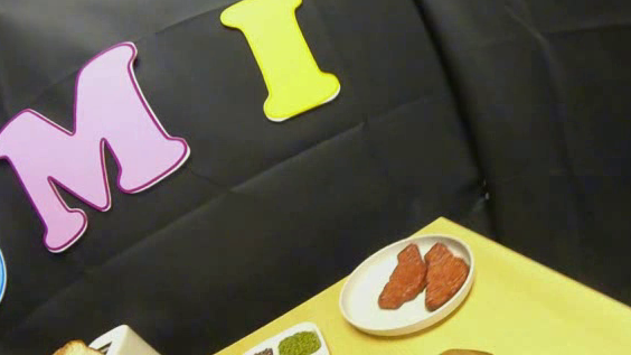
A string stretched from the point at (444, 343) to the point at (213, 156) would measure 530 mm.
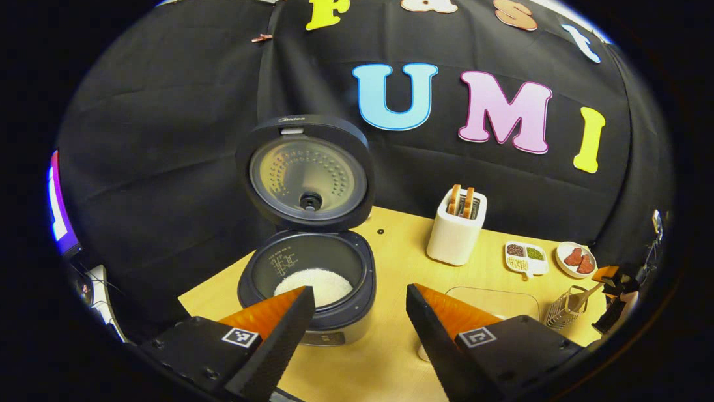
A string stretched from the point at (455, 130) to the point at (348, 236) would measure 563 mm.
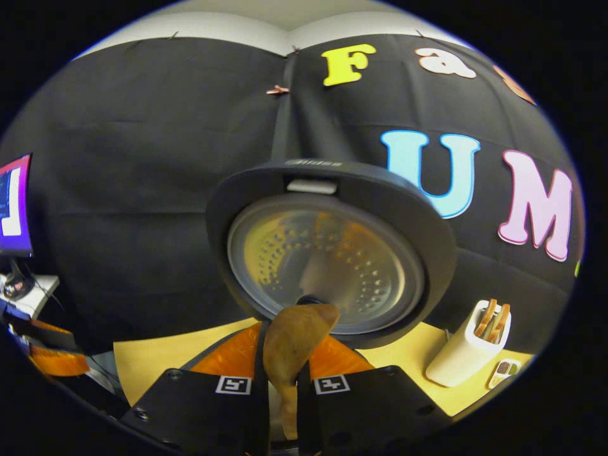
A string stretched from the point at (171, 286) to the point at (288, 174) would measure 1048 mm.
